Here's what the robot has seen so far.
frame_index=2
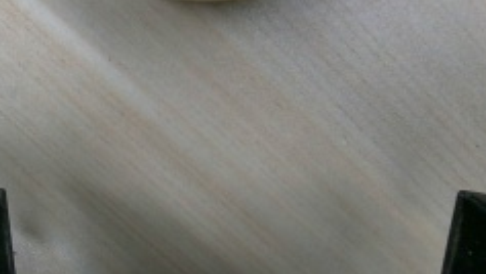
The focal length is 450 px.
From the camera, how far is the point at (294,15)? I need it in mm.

109 mm

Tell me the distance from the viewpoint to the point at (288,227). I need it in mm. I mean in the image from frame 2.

119 mm

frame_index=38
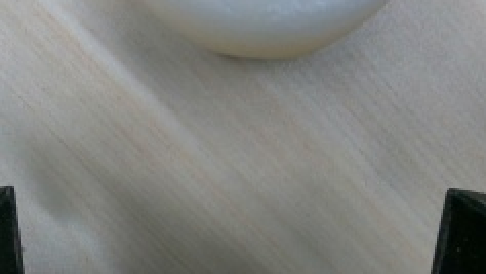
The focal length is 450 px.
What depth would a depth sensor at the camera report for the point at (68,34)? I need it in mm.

112 mm

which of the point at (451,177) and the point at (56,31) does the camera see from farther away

the point at (451,177)

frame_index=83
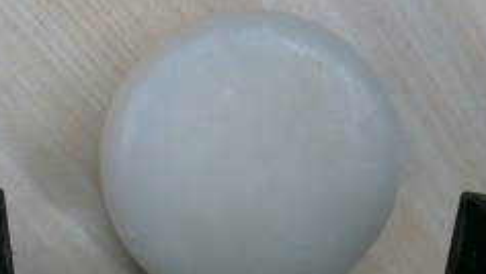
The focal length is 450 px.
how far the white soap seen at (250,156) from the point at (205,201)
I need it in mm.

13 mm

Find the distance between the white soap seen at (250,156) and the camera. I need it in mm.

93 mm

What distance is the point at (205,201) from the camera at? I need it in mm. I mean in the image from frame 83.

92 mm

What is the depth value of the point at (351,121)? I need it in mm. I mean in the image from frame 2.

116 mm

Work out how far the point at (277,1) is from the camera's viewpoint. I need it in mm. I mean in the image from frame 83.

125 mm

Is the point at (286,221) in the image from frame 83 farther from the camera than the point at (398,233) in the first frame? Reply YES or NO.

NO

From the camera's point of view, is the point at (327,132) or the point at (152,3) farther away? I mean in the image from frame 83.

the point at (152,3)

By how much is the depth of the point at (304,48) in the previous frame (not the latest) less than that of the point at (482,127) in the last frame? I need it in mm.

50 mm

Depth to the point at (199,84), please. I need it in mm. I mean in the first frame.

108 mm

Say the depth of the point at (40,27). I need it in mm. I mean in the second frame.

110 mm

